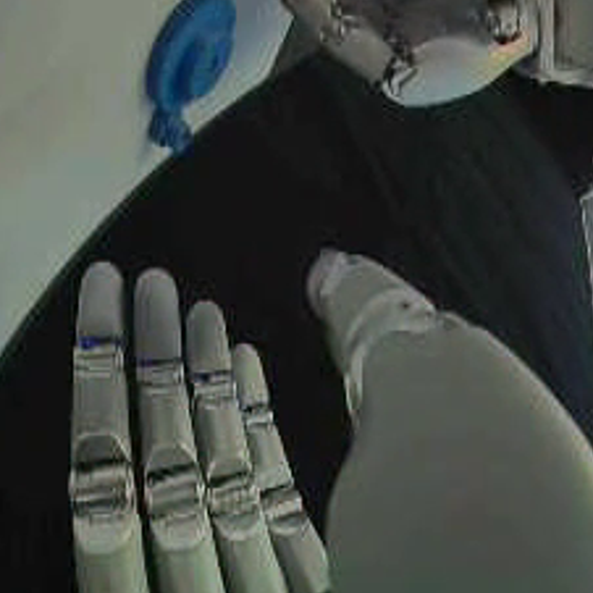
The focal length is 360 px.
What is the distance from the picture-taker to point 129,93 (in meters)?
0.166

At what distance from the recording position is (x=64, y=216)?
0.169 m

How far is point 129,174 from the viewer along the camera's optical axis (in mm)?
214

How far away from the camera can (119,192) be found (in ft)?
0.699

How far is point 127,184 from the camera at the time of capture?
0.218 metres

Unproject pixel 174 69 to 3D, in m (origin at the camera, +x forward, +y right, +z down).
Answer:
(0.173, -0.064, -0.095)

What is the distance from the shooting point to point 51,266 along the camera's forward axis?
0.178m

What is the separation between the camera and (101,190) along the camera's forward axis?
7.54 inches

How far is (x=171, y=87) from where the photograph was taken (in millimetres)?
180

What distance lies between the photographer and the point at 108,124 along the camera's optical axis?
16.5cm
